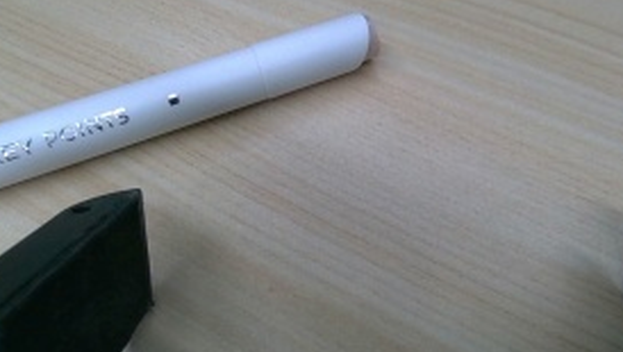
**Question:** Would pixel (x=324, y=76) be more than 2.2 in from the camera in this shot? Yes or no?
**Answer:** yes

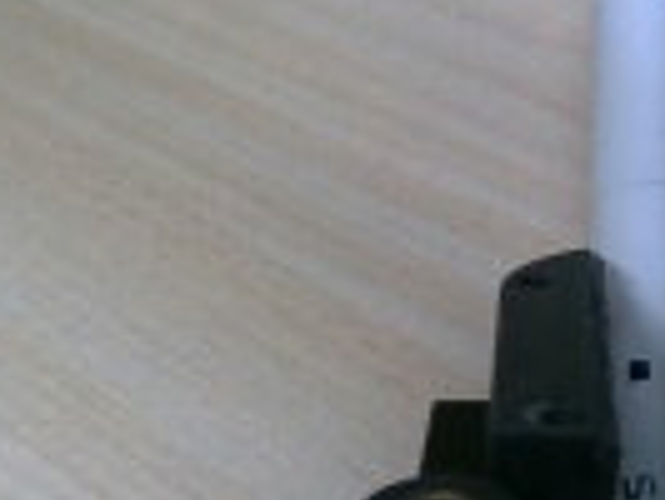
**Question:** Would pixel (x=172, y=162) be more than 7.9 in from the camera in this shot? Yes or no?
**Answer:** no

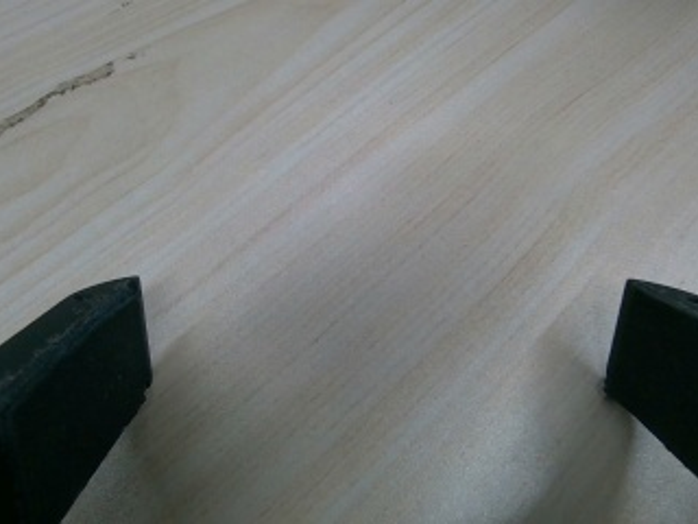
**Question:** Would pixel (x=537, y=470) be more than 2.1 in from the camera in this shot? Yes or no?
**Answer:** yes

